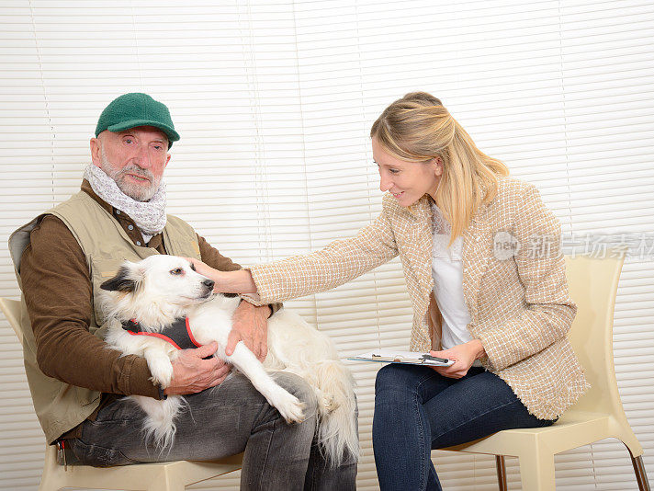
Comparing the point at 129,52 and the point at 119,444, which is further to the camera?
the point at 129,52

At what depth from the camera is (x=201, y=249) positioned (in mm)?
2143

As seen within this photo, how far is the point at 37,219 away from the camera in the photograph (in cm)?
170

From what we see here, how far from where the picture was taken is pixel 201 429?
1.56 meters

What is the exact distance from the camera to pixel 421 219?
72.8 inches

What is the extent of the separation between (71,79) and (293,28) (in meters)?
0.99

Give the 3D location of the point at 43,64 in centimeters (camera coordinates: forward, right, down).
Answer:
(248, -121, -77)

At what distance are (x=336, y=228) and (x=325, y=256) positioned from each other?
705 millimetres

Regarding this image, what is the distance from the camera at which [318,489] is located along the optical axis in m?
1.69

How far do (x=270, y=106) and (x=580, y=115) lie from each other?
136 cm

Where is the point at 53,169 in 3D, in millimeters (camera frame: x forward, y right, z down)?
(2482, -1168, -324)

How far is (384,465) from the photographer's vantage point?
1513 millimetres

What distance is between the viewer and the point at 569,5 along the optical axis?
2507mm

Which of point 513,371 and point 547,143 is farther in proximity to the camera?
point 547,143

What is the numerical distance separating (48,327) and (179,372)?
0.36 meters

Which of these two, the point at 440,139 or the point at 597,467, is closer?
the point at 440,139

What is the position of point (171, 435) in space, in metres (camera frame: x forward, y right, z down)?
(1.55, -0.41, 0.51)

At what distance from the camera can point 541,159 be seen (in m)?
2.55

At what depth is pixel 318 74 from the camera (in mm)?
2582

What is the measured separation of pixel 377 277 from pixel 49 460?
1476 millimetres

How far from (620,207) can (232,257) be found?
5.62ft
